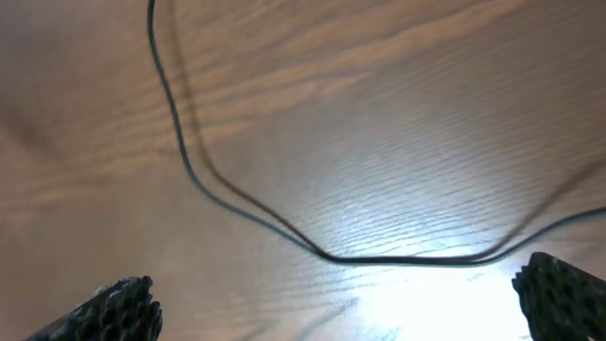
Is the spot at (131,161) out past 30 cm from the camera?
yes
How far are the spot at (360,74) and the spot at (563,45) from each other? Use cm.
About 14.2 cm.
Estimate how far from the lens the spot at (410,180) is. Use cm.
Roughly 29.4 cm from the viewpoint.
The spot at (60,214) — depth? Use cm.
Depth: 40.1 cm.
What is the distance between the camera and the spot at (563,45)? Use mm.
Close to 244 mm.
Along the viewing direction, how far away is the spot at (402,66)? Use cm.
I'd estimate 27.7 cm.
